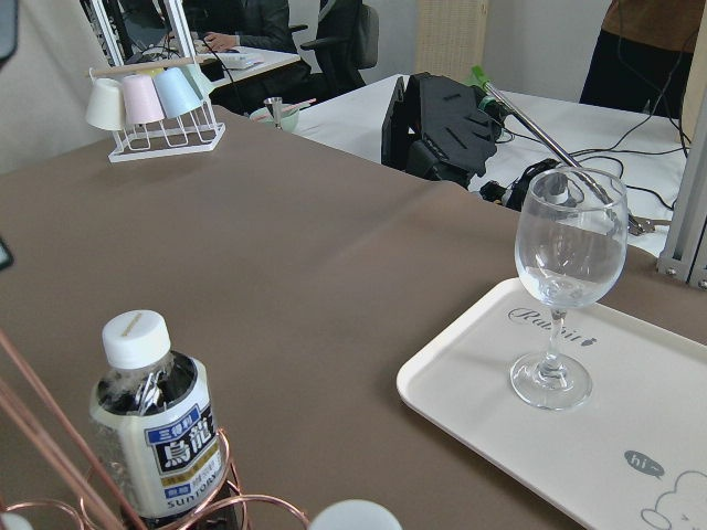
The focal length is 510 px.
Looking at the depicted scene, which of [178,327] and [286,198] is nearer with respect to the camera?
[178,327]

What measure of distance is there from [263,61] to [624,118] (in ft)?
4.94

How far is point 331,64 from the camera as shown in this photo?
8.653ft

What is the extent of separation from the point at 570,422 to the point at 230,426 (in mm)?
300

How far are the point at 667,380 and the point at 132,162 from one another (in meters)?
1.02

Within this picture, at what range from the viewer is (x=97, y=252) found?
0.77m

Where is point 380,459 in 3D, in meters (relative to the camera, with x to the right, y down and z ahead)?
(0.021, 0.164, 0.425)

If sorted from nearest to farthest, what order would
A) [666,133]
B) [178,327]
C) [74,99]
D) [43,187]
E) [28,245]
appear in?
[178,327], [28,245], [43,187], [666,133], [74,99]

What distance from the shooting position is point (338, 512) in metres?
0.18

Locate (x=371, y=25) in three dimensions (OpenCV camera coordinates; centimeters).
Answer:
(8.9, -125.5, 269.6)

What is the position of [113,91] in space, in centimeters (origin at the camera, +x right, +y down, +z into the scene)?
(-47.4, -33.8, 100.0)

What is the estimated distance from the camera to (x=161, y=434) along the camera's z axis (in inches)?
10.89

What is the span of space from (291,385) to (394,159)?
21.61 inches

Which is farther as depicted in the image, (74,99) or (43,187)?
(74,99)

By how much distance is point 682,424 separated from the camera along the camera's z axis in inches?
16.24

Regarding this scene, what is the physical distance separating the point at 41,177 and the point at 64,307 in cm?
55.0

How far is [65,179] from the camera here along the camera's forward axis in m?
1.04

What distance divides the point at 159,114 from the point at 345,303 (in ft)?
2.18

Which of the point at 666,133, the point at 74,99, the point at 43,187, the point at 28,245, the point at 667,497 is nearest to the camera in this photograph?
the point at 667,497

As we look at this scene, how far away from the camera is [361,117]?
142.3 cm

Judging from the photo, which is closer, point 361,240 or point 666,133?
point 361,240

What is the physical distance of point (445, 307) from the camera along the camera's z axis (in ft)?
1.87

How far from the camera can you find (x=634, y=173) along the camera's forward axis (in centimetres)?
98.0
